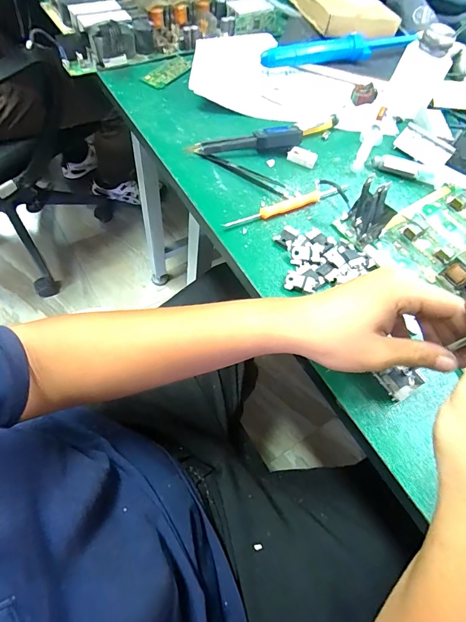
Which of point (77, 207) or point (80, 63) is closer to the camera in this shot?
point (80, 63)

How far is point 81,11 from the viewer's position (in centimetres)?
51.1

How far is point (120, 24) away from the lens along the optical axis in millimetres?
490

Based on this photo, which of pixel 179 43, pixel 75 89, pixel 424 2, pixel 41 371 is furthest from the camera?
pixel 75 89

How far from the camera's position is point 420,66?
0.488 metres

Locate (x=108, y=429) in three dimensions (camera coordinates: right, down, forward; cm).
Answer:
(-15.1, 14.4, 43.3)

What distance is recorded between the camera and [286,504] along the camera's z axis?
1.472 feet

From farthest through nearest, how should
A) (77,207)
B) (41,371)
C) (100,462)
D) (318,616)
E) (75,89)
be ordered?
(77,207), (75,89), (318,616), (100,462), (41,371)

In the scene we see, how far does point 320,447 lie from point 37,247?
3.712ft

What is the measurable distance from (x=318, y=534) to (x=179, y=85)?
621 millimetres

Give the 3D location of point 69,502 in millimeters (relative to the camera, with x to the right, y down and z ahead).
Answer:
(-132, 154, 286)

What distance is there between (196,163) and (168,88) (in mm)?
167

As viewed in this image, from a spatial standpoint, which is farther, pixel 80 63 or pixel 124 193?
pixel 124 193

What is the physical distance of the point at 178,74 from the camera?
51.6 cm

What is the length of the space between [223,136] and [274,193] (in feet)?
0.329

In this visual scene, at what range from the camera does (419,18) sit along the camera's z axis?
0.613 metres

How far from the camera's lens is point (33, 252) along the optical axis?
1205mm

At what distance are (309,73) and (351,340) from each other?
1.658 ft

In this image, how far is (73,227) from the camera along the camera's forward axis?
128.8 centimetres

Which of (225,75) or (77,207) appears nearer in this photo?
(225,75)

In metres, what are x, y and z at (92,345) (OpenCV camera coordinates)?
(-0.117, 0.029, 0.294)

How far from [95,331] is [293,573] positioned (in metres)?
0.344

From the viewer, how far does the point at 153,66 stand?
0.514 metres
